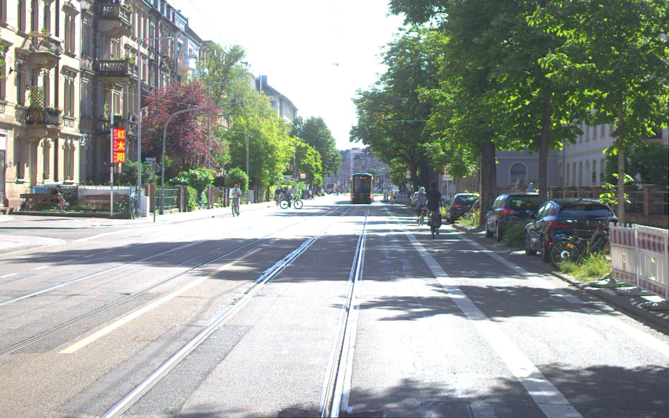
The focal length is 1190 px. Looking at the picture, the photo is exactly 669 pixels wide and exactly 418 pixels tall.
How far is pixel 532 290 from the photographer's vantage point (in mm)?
19184

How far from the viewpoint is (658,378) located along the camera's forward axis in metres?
10.3

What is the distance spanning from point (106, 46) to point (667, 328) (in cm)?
6376

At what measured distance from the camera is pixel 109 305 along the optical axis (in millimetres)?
15282

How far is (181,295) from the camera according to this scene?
657 inches

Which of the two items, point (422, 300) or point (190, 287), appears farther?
point (190, 287)

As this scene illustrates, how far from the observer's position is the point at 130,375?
9.56 meters

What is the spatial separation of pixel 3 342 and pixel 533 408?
557cm

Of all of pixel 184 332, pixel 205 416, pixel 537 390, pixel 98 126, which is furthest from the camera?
pixel 98 126

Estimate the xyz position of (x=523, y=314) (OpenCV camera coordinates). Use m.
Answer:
(2.46, 1.40, 15.35)

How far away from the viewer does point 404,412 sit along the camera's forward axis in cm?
823

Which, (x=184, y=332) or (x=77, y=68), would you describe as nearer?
(x=184, y=332)

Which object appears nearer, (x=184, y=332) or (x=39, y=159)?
(x=184, y=332)

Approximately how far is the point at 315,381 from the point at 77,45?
200 feet

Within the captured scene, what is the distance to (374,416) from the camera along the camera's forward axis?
26.5ft

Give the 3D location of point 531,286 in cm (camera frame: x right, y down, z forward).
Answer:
(333, 135, 1992)

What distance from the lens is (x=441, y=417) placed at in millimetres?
8141

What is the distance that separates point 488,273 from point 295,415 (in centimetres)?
1455

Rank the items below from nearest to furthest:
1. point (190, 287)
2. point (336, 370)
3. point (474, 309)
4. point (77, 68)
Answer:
1. point (336, 370)
2. point (474, 309)
3. point (190, 287)
4. point (77, 68)

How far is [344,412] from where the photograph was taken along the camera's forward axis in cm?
834

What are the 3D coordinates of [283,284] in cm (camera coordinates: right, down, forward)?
(-78, 126, 1907)

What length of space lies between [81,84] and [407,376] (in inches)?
2427

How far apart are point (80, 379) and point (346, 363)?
7.73 feet
